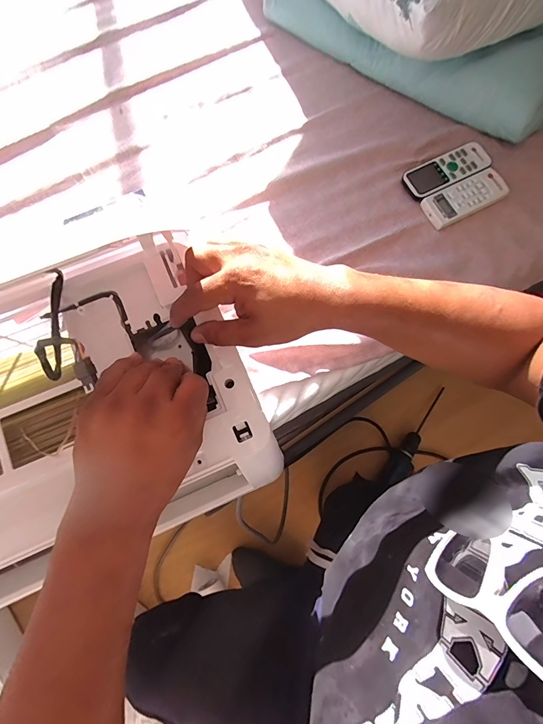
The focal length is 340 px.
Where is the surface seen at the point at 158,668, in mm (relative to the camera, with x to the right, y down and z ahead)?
(-164, 445, 500)

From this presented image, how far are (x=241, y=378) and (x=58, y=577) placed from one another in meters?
0.201

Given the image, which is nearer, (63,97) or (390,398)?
(63,97)

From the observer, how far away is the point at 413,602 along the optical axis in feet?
0.980

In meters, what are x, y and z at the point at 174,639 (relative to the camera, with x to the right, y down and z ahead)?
(-0.153, 0.436, 0.541)

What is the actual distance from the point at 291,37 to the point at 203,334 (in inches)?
26.80

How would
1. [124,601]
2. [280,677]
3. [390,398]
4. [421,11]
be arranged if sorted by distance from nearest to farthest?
[124,601], [421,11], [280,677], [390,398]

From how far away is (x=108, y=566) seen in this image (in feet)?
0.740

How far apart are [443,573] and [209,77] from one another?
0.804m

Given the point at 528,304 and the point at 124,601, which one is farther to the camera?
the point at 528,304

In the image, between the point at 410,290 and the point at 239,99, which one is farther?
the point at 239,99

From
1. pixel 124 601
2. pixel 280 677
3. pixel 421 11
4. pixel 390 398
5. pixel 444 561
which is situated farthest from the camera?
pixel 390 398

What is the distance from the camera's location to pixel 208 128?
1.976 ft

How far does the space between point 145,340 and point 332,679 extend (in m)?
0.350

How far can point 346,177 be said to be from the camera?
1.900 ft

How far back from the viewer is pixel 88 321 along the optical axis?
13.22 inches

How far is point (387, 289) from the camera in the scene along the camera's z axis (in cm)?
30.4

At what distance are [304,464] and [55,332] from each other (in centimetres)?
82.0

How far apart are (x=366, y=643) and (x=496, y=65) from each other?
0.787 metres

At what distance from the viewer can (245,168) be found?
1.909 feet

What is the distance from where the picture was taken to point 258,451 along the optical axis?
13.40 inches

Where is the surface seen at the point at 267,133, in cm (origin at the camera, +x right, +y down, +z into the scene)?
(-0.7, -39.7, 59.8)

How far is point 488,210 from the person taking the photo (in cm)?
54.8
